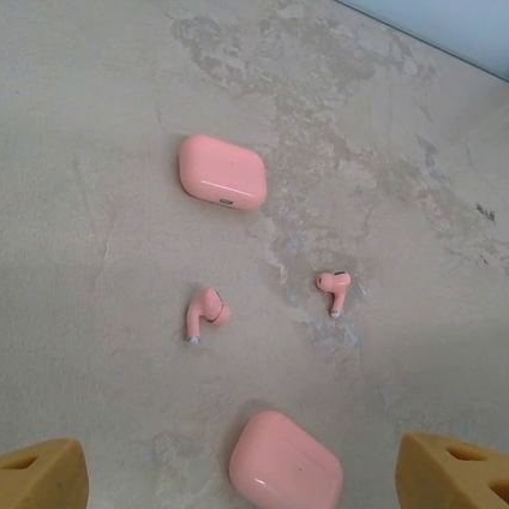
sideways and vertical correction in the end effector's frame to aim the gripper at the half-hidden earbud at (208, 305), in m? Left: 0.016 meters, down: 0.048 meters.
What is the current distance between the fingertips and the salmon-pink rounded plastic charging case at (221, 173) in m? 0.222 meters.
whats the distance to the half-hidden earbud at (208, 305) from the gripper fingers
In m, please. 0.161 meters.
